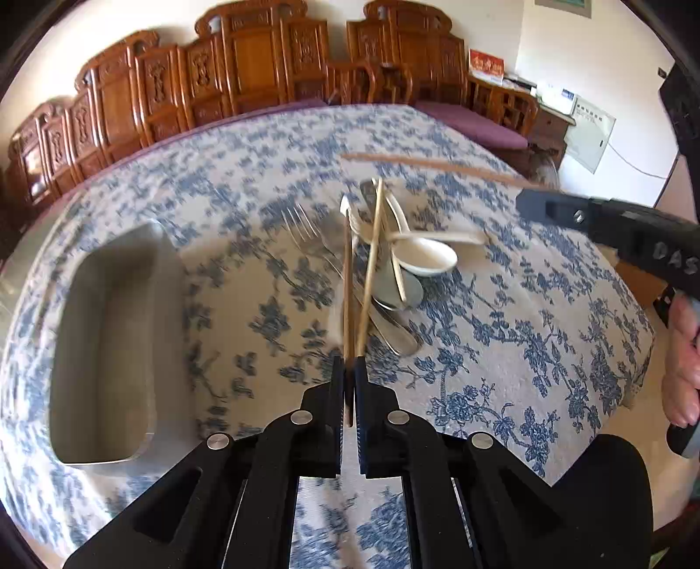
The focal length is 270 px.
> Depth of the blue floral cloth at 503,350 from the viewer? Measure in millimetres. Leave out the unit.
187
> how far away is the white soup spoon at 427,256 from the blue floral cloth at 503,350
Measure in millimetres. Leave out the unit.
105
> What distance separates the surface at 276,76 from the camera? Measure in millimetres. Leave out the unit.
887
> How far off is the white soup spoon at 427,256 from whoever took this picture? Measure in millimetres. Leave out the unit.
231
